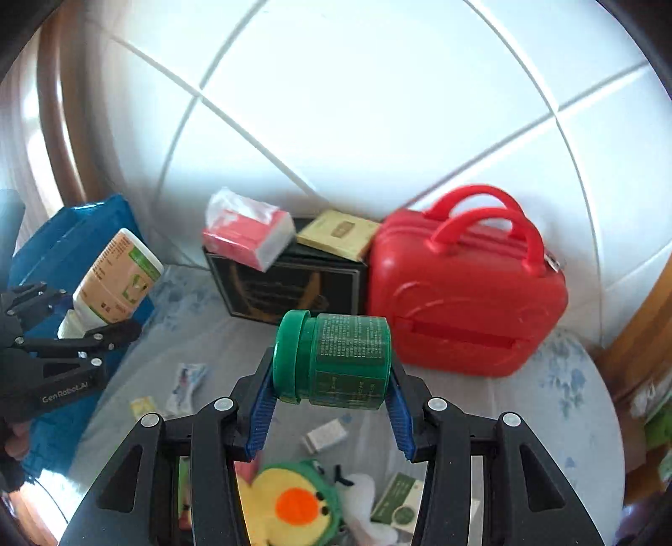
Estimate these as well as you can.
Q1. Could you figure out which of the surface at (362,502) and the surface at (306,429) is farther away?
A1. the surface at (306,429)

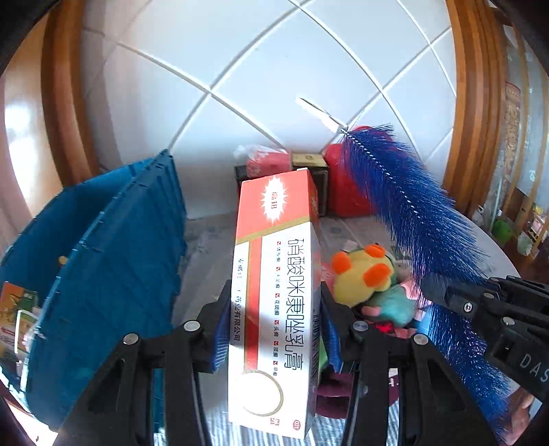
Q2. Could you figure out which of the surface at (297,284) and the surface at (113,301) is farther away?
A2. the surface at (113,301)

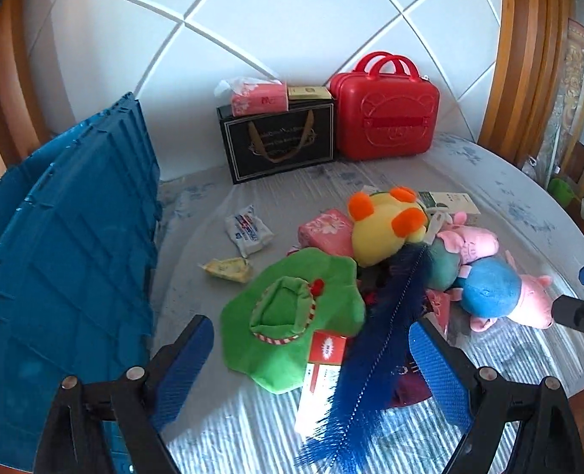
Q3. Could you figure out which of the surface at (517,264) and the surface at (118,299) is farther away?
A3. the surface at (517,264)

